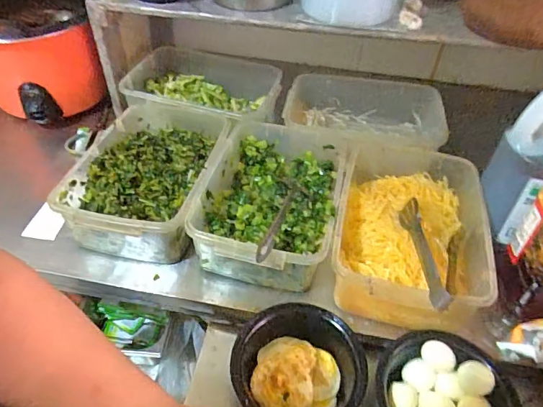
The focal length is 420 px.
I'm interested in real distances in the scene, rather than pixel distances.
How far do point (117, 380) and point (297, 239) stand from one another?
34.3cm

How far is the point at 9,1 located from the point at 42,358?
0.83 m

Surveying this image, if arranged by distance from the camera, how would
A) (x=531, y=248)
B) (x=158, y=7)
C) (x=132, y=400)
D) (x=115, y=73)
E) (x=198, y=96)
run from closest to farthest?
1. (x=132, y=400)
2. (x=531, y=248)
3. (x=158, y=7)
4. (x=115, y=73)
5. (x=198, y=96)

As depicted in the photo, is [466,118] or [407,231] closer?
[407,231]

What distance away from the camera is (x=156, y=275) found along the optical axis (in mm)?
643

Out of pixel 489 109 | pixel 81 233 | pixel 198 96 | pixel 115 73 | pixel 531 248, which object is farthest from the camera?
pixel 489 109

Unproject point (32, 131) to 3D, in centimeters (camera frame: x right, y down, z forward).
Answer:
(-51.7, -15.5, 90.4)

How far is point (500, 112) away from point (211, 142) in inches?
27.97

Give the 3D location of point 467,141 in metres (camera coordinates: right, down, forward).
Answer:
(0.519, -0.165, 1.104)

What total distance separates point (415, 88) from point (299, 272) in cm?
48.4

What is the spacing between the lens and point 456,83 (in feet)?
3.23

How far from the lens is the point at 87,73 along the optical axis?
2.753 ft

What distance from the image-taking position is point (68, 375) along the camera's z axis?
0.32 metres

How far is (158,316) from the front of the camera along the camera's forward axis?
1148 mm

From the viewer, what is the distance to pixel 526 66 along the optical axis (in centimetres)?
90.0

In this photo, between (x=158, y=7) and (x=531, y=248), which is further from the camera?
(x=158, y=7)

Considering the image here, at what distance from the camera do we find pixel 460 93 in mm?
1001

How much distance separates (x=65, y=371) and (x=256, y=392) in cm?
28.0

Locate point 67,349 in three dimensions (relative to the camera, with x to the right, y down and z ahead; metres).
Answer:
(-0.159, 0.114, 0.326)

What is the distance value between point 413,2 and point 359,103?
0.23 metres

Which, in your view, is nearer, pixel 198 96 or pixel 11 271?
pixel 11 271

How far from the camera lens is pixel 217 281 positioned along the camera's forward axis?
25.10 inches

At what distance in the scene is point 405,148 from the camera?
710mm
